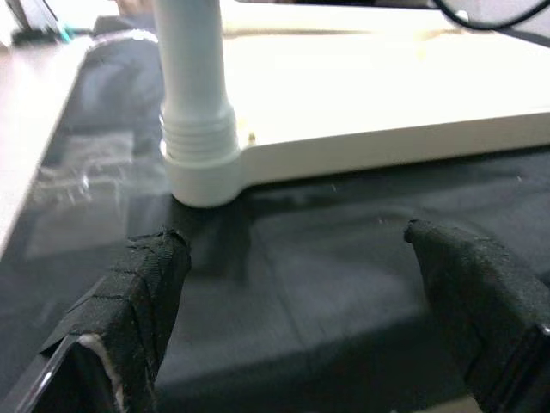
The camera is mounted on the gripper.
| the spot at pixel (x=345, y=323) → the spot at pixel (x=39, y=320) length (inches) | 5.9 |
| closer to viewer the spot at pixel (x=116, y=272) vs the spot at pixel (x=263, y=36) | spot at pixel (x=116, y=272) |
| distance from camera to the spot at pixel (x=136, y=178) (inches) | 10.4 |
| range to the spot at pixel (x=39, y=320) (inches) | 6.7 |
